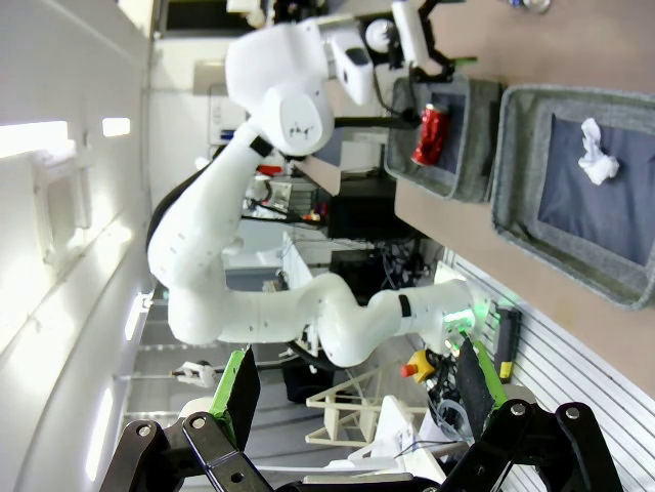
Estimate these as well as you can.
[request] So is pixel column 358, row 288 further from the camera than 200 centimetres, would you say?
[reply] Yes.
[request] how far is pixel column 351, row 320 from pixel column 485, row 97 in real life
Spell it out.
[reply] Fifty-two centimetres.
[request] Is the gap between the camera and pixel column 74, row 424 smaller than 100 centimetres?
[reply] No.
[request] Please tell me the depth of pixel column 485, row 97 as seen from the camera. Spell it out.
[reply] Fifty-four centimetres.
